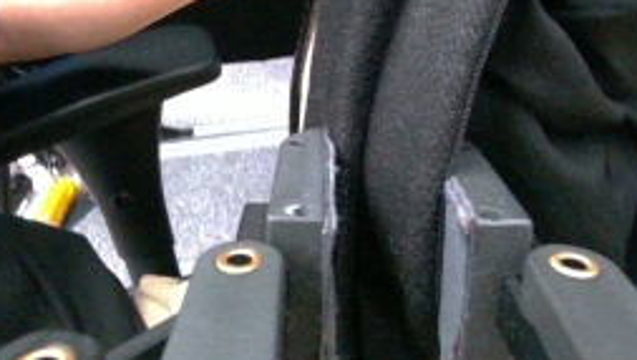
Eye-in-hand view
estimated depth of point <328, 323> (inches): 3.2
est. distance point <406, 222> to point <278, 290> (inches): 1.2
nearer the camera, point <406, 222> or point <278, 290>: point <278, 290>
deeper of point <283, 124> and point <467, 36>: point <283, 124>
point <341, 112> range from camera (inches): 3.8
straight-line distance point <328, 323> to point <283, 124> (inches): 49.3
